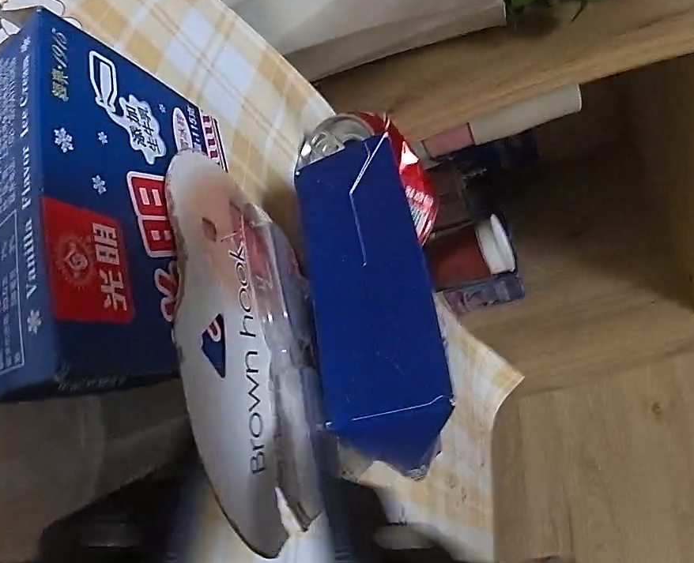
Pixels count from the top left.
true distance the spot at (x=569, y=180) to the white card at (x=231, y=347) = 771 mm
front-most of the white card at (x=231, y=347), the spot at (x=370, y=278) = the white card at (x=231, y=347)
distance from the spot at (x=370, y=278) to the spot at (x=457, y=387) = 387 mm
Euclidean the spot at (x=353, y=320)–the spot at (x=268, y=163) = 130 mm
